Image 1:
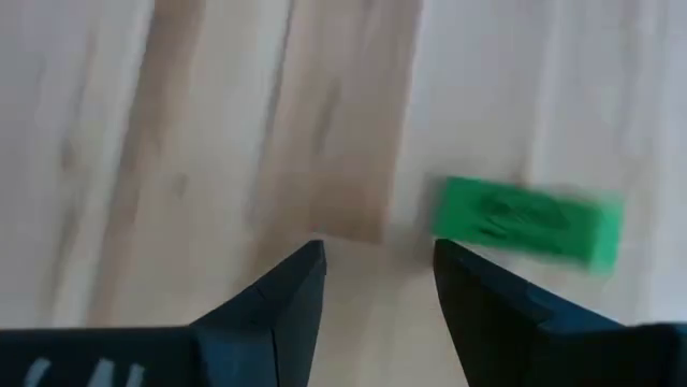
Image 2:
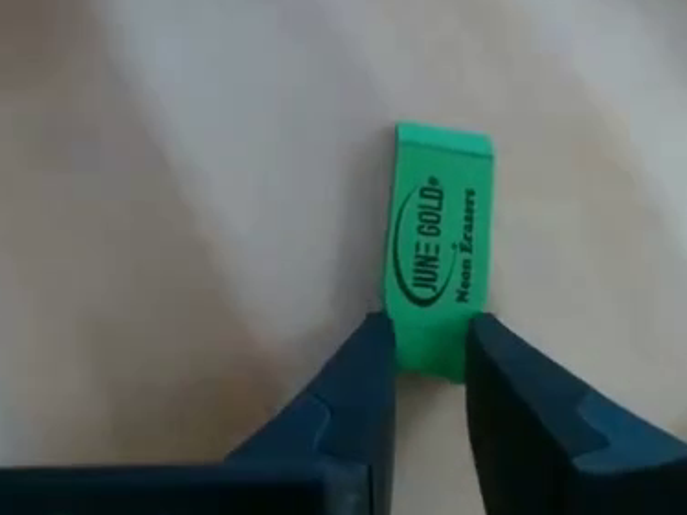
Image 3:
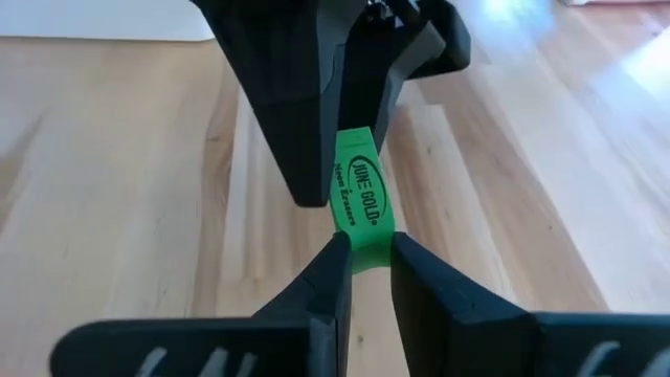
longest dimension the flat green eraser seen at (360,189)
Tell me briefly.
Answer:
Roughly 4.7 cm at its longest.
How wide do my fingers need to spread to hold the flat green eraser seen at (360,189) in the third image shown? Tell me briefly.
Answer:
1.9 cm or so.
